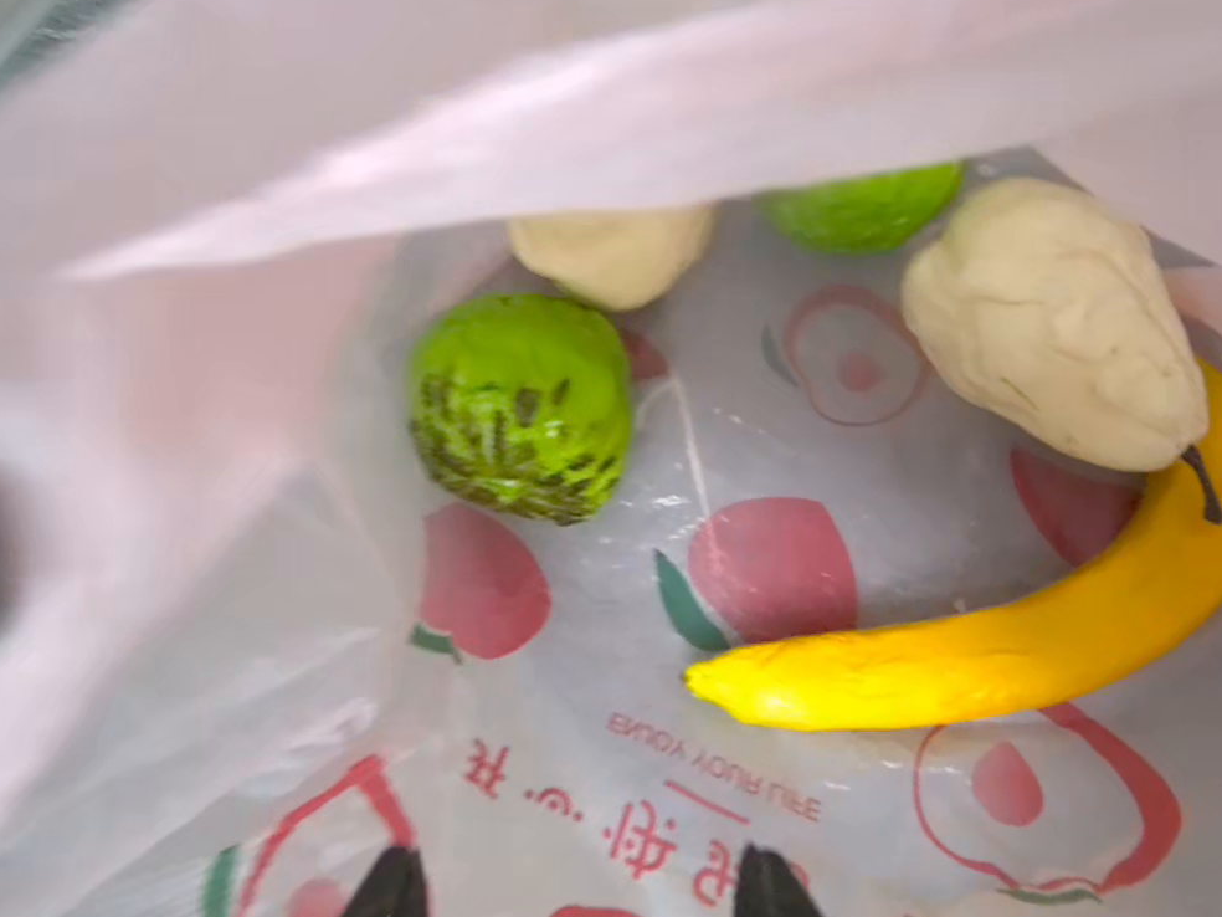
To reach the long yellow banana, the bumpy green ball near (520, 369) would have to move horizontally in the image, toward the right.
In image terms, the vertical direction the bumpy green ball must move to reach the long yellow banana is down.
